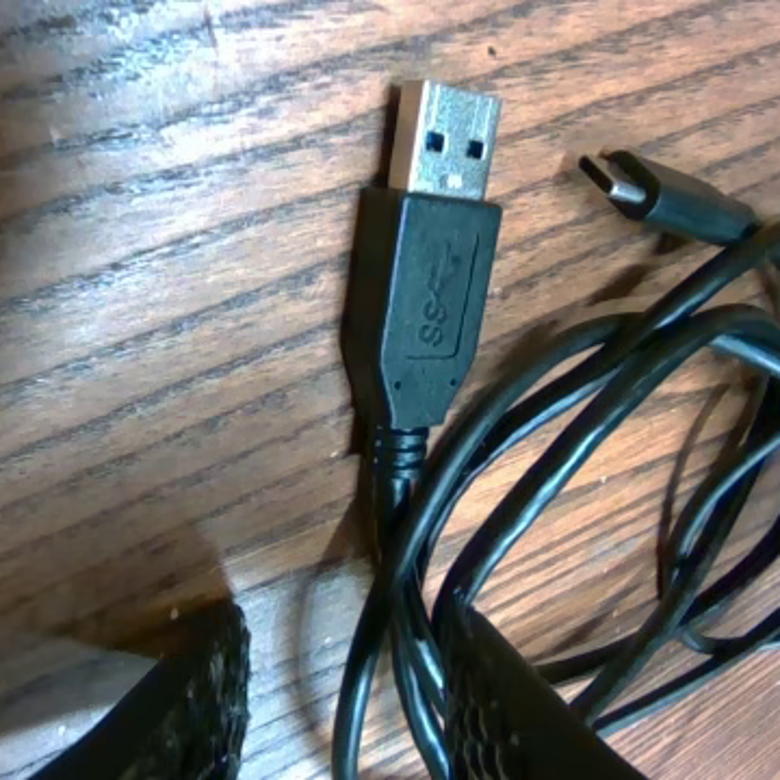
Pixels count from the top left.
To center the gripper on the smaller plug located at x=659, y=196, go left or right? right
What's the distance to the smaller plug located at x=659, y=196 from the camera position? about 98 mm
